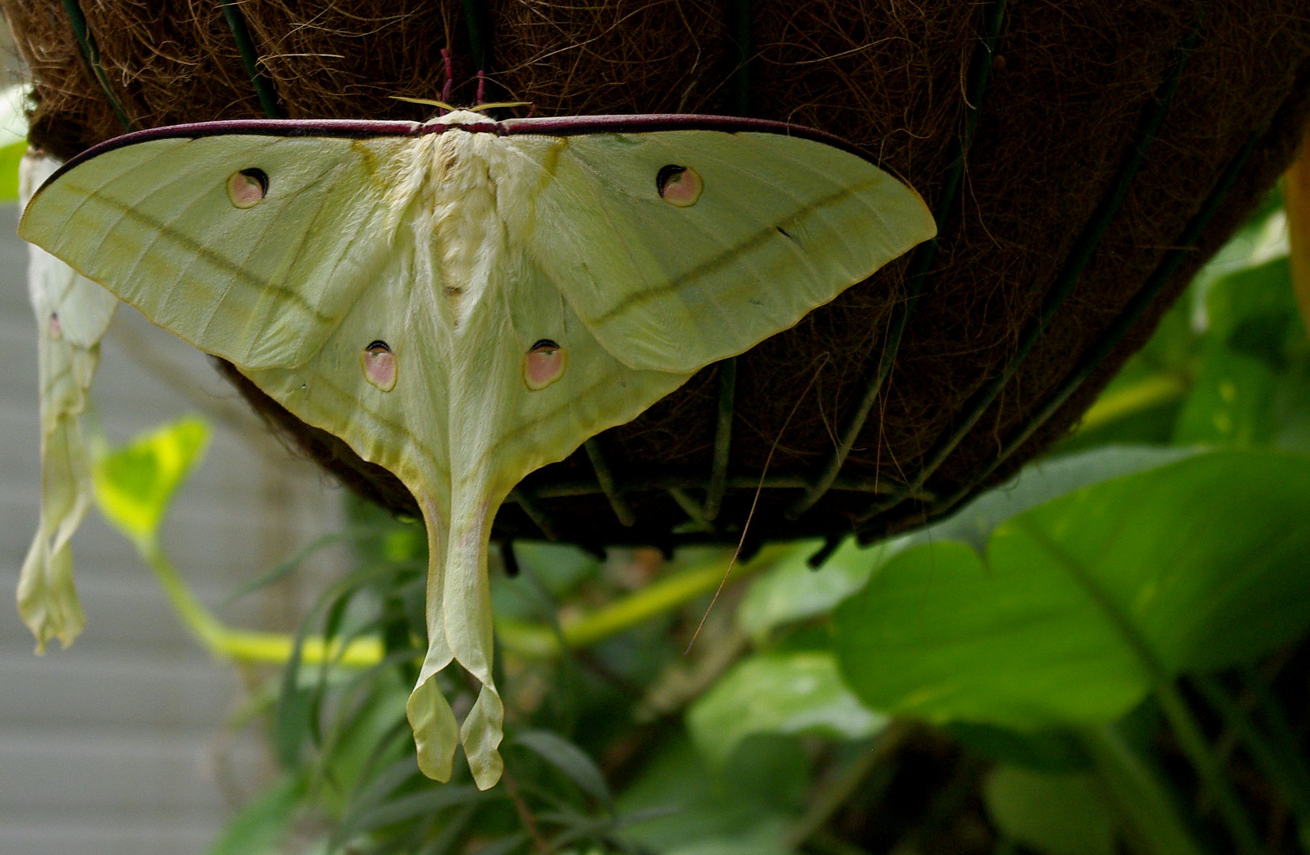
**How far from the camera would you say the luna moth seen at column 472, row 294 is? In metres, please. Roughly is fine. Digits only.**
0.21

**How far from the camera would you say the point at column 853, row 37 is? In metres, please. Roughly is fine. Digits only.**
0.22

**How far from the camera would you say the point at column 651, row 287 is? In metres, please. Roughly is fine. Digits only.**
0.21

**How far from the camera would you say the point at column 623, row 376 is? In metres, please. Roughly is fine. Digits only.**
0.21

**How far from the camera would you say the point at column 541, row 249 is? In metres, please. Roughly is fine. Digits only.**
0.21

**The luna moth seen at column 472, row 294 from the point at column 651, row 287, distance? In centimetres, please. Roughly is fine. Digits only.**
2

